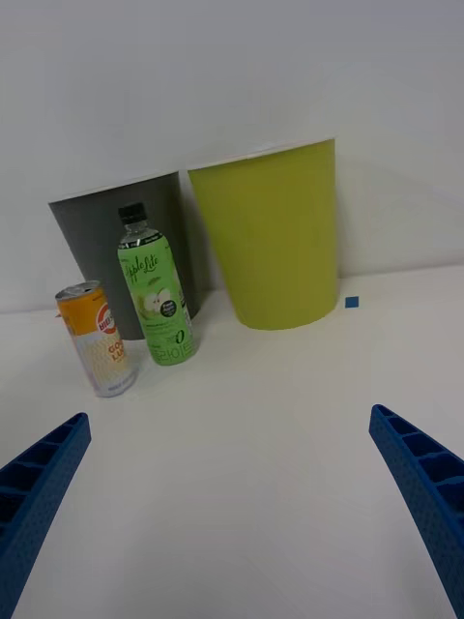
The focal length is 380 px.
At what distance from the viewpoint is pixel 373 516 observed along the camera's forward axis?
0.254 metres

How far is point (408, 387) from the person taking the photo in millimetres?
363

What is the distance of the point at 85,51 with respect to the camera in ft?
1.868

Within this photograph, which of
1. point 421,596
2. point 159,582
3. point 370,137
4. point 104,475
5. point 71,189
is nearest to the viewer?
point 421,596

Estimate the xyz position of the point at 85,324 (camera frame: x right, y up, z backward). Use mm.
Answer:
(-161, -16, -420)

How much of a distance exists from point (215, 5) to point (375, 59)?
0.747 feet

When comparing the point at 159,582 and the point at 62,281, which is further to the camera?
the point at 62,281

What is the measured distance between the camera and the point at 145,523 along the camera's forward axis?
28.6 centimetres

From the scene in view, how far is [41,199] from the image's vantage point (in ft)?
2.302

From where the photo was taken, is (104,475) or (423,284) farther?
(423,284)

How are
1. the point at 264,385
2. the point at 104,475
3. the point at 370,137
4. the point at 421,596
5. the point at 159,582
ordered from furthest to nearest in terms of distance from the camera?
1. the point at 370,137
2. the point at 264,385
3. the point at 104,475
4. the point at 159,582
5. the point at 421,596

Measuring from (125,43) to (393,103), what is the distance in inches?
15.60

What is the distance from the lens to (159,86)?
22.42 inches

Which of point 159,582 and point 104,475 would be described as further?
point 104,475

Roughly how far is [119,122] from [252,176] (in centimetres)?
31.3

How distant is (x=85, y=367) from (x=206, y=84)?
436 millimetres

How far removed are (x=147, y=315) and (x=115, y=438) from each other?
0.151m

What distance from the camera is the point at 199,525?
27.6 centimetres

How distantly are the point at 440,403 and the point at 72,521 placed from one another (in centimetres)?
32.7

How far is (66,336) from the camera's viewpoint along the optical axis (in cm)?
66.5

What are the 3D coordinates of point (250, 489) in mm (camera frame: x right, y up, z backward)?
(16, -140, -295)

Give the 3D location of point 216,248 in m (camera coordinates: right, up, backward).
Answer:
(-0.020, 0.086, -0.523)

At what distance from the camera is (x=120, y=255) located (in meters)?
0.448
